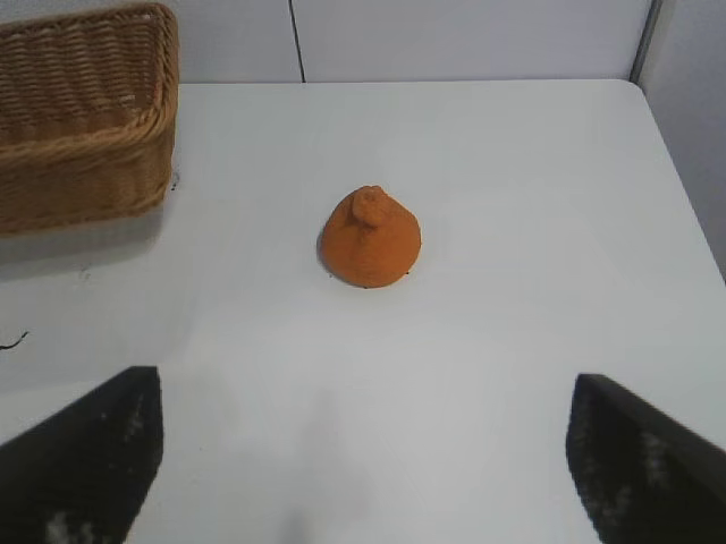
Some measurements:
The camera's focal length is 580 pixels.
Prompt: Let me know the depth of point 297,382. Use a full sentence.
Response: The camera is separated from point 297,382 by 41 cm.

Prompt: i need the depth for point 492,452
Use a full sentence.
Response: Point 492,452 is at a depth of 37 cm.

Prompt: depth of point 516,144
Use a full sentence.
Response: Point 516,144 lies at roughly 59 cm from the camera.

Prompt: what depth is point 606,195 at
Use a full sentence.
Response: The z-distance from the camera to point 606,195 is 53 cm.

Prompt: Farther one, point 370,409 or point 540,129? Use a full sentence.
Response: When point 370,409 and point 540,129 are compared by camera distance, the farther is point 540,129.

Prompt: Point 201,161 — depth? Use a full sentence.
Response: The range from the camera to point 201,161 is 59 cm.

